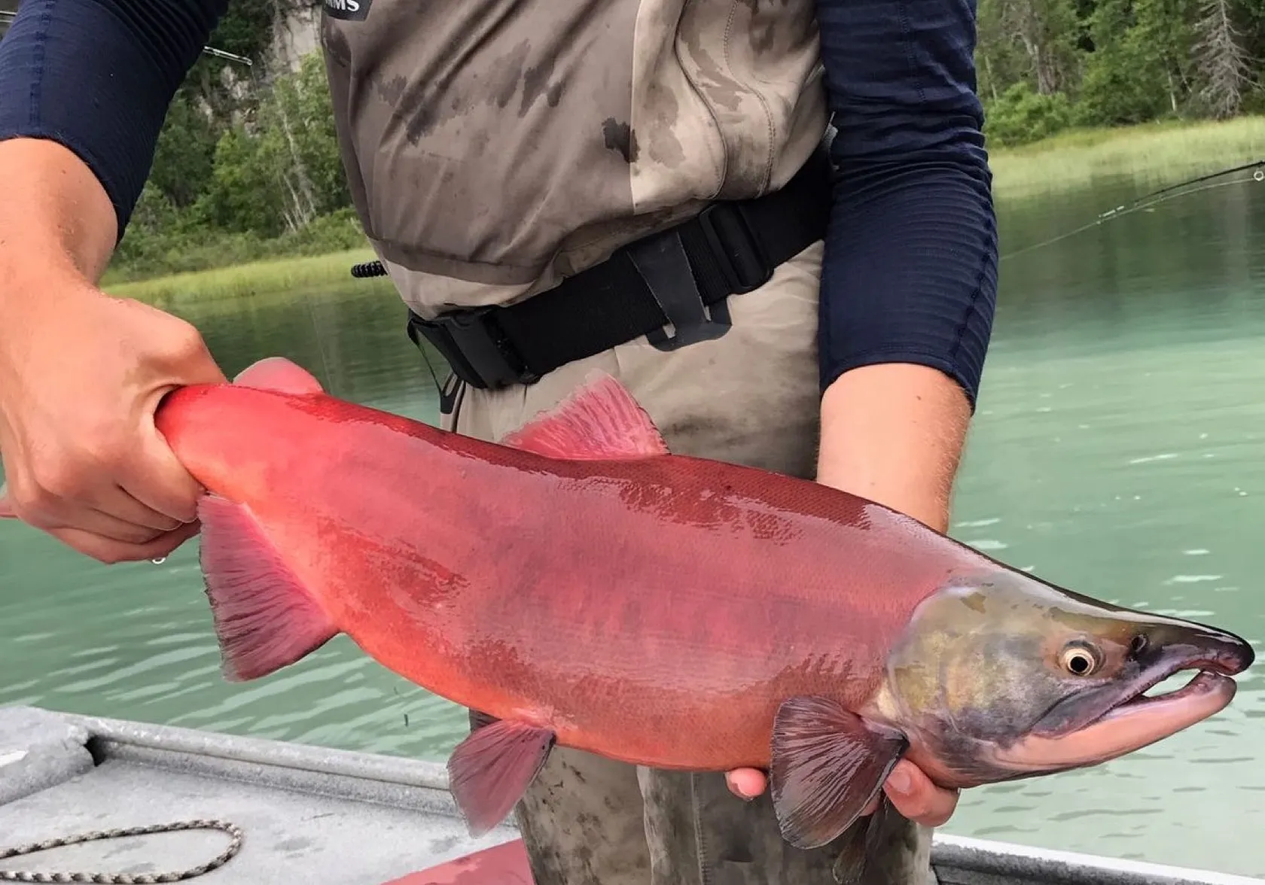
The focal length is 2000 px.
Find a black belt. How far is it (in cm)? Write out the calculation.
Pixel: (640, 290)
Endpoints: (450, 366), (830, 202)
Span in the image = sqrt((830 - 450)^2 + (366 - 202)^2) = 414 px
Physical span: about 27.1 cm
Depth = focal length * physical span / span in the image = 2000 * 27.1 / 414 = 130.9 cm
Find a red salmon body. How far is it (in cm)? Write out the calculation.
Pixel: (658, 603)
Endpoints: (202, 505), (1205, 717)
Span in the image = sqrt((1205 - 202)^2 + (717 - 505)^2) = 1025 px
Physical span: about 55.1 cm
Depth = focal length * physical span / span in the image = 2000 * 55.1 / 1025 = 107.5 cm
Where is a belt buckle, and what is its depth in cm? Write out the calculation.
Pixel: (477, 348)
Endpoints: (414, 315), (531, 383)
Span in the image = sqrt((531 - 414)^2 + (383 - 315)^2) = 135 px
Physical span: about 9.3 cm
Depth = focal length * physical span / span in the image = 2000 * 9.3 / 135 = 137.8 cm
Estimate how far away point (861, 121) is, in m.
1.299
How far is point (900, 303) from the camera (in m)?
1.253
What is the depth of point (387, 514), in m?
1.108
